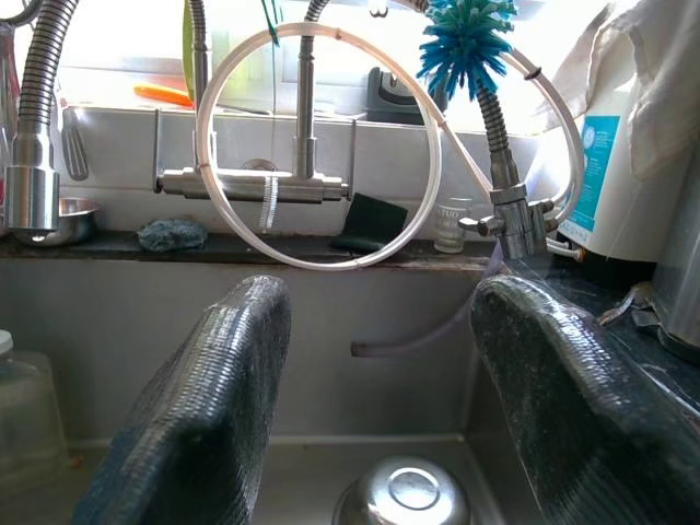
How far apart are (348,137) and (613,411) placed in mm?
413

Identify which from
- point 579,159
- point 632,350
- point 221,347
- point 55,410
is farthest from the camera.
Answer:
point 55,410

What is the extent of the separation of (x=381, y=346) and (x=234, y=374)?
42.2 cm

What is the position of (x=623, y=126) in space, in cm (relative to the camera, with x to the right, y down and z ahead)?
(22.4, -11.2, 35.8)

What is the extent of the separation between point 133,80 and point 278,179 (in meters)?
0.22

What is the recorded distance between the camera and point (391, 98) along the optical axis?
489 millimetres

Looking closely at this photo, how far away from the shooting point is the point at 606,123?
0.38 m

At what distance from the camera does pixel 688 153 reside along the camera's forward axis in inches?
12.83

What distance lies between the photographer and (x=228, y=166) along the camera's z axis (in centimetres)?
45.5

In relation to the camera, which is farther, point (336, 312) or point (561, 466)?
point (336, 312)

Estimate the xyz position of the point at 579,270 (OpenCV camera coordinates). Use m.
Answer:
(0.221, 0.010, 0.425)

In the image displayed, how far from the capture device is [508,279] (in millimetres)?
94

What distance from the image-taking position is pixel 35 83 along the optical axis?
8.95 inches

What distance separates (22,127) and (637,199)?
42.2 centimetres

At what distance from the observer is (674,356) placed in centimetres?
28.7

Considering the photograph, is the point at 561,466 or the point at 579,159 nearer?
the point at 561,466

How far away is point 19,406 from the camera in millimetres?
392
